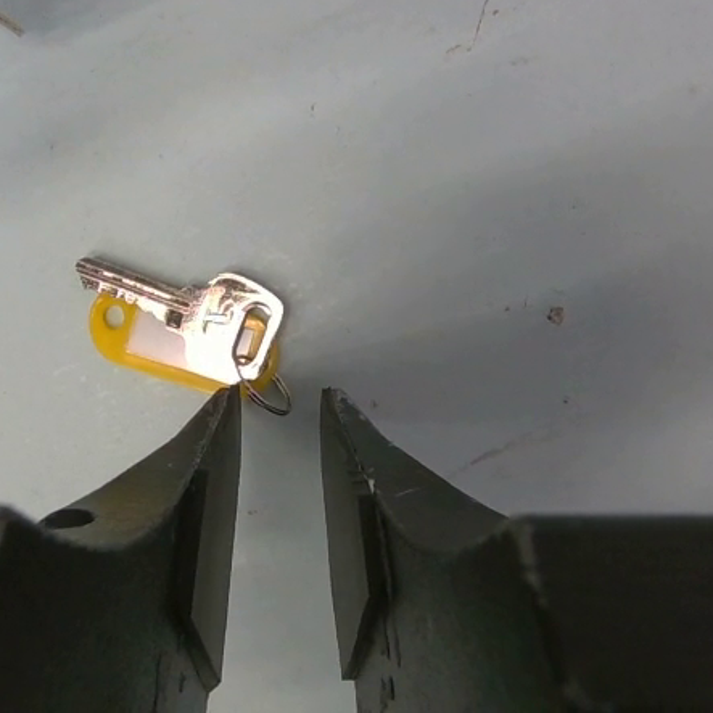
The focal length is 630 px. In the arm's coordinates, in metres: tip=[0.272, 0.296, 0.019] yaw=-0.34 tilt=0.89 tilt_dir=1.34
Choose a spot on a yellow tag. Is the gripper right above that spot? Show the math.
Yellow tag: at (132, 338)
Where the gripper would land: (284, 397)
Gap right in the picture ≈ -0.038 m
Gap up in the picture ≈ 0.015 m
Picture right, in the arm's axes = (cos(yaw), sin(yaw)) = (cos(-0.34), sin(-0.34)) = (0.943, -0.333)
Picture up, in the arm's axes = (-sin(yaw), cos(yaw)) = (0.333, 0.943)
Move = gap right · picture right + gap up · picture up = -0.038 · (0.943, -0.333) + 0.015 · (0.333, 0.943) = (-0.031, 0.027) m
Target = tip + move = (0.272, 0.296) + (-0.031, 0.027) = (0.241, 0.323) m
Length of the move = √((-0.031)² + 0.027²) = 0.041 m
Lined up (within 0.02 m)? 0.041 ≥ 0.02, so no
